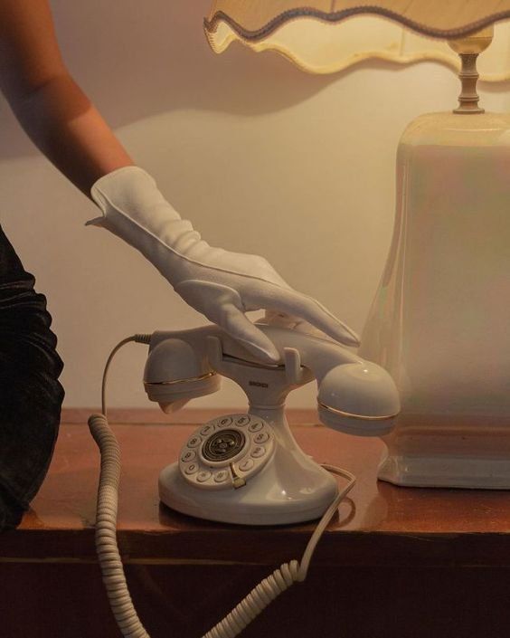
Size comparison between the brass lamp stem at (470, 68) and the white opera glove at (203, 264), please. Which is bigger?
The white opera glove is bigger.
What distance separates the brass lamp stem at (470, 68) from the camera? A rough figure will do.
Maybe 1.4m.
